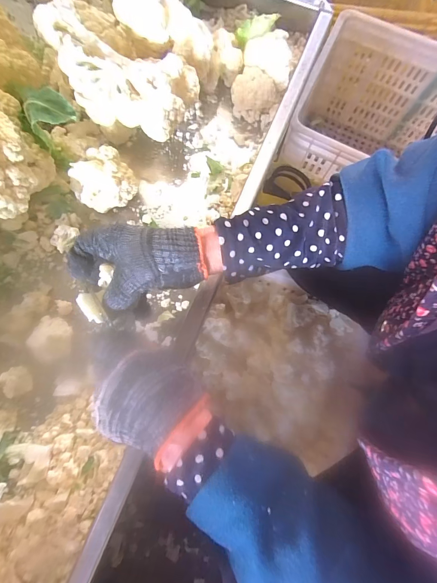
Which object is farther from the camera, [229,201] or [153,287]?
[229,201]

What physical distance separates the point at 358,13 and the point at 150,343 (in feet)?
2.930

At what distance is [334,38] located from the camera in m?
0.718

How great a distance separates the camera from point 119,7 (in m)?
0.403

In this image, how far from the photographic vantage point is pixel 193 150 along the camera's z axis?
481 mm

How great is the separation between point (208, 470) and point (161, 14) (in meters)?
0.549

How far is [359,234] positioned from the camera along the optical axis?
0.312 m

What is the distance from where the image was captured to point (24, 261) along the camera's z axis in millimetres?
435

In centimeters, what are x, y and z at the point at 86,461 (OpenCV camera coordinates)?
(-15.3, 19.6, 35.5)

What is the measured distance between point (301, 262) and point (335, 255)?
38 mm

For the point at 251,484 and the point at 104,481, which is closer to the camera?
the point at 251,484

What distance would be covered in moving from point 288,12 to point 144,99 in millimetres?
329

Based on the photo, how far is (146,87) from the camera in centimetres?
41.1

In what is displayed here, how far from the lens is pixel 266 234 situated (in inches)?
11.92

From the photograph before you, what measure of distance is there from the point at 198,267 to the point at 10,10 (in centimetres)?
64.7

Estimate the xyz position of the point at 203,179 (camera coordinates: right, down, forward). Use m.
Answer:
(-0.023, -0.171, 0.469)

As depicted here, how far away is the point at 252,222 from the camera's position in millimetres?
304

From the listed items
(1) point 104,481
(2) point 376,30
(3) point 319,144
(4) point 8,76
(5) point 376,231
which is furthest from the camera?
(2) point 376,30

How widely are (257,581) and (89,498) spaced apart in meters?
0.206

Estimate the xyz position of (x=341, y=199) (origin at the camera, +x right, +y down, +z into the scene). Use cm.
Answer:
(12.5, -9.3, 31.1)

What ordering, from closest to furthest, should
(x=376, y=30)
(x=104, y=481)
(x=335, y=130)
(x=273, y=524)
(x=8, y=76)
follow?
(x=273, y=524) < (x=104, y=481) < (x=8, y=76) < (x=376, y=30) < (x=335, y=130)

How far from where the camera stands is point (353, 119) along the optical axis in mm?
983

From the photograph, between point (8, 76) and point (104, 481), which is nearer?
point (104, 481)
